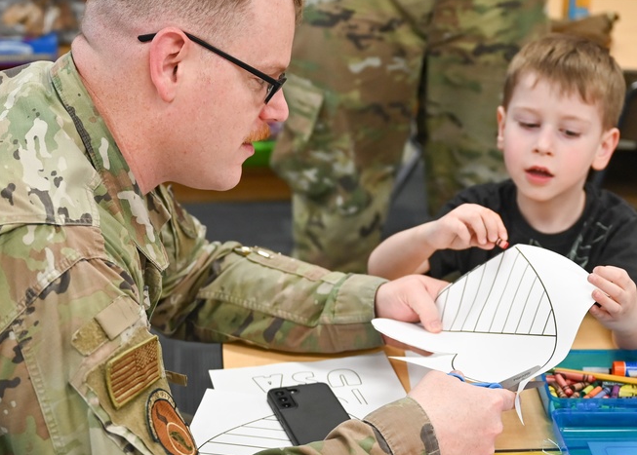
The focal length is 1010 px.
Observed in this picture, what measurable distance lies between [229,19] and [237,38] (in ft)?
0.07

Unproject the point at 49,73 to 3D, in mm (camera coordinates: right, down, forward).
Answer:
(-305, -175, 1132)

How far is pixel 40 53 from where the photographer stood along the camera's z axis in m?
3.46

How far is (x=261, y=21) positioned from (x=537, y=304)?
0.49m

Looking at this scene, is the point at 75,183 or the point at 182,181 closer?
the point at 75,183

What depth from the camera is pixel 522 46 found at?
88.6 inches

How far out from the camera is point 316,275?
1484mm

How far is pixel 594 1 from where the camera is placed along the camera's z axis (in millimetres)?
3583

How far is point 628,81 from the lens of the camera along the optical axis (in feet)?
8.91

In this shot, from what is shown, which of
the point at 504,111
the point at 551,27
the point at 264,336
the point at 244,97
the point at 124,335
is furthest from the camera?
the point at 551,27

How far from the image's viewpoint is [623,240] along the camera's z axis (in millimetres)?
1646

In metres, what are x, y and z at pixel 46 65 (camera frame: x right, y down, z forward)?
(-0.32, -0.19, 1.16)

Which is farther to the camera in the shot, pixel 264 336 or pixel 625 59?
pixel 625 59

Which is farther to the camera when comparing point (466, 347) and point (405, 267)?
point (405, 267)

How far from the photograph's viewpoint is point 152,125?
1109 millimetres

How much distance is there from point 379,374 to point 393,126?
1.03 meters

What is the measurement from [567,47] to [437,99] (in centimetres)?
62

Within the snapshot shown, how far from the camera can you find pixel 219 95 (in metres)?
1.11

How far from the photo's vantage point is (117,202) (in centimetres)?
112

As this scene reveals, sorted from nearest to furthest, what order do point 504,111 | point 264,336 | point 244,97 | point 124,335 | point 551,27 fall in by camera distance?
1. point 124,335
2. point 244,97
3. point 264,336
4. point 504,111
5. point 551,27

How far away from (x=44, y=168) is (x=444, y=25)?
141 centimetres

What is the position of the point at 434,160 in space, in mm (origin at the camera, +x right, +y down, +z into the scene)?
(273, -159, 2397)

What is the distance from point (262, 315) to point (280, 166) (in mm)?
956
